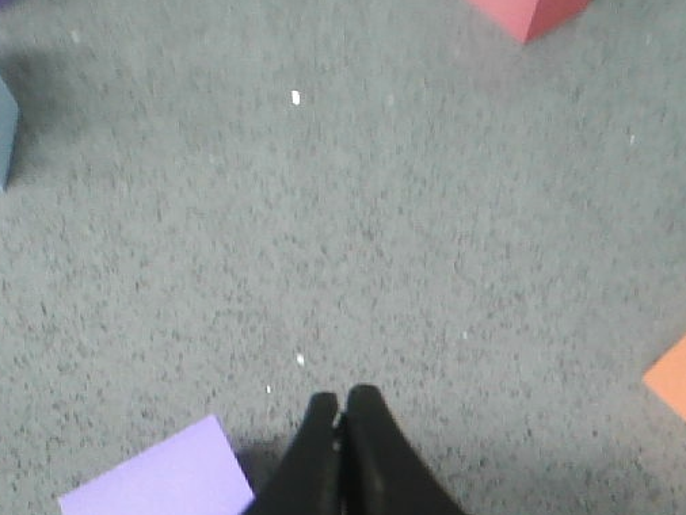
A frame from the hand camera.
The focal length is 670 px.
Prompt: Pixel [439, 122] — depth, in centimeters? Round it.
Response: 41 centimeters

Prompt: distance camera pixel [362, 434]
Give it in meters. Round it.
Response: 0.10 meters

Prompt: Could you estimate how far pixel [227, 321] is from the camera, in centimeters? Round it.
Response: 34 centimeters

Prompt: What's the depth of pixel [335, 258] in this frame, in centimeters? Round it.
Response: 36 centimeters

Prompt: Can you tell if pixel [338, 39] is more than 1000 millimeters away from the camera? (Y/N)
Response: N

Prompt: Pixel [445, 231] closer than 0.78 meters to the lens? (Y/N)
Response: Y

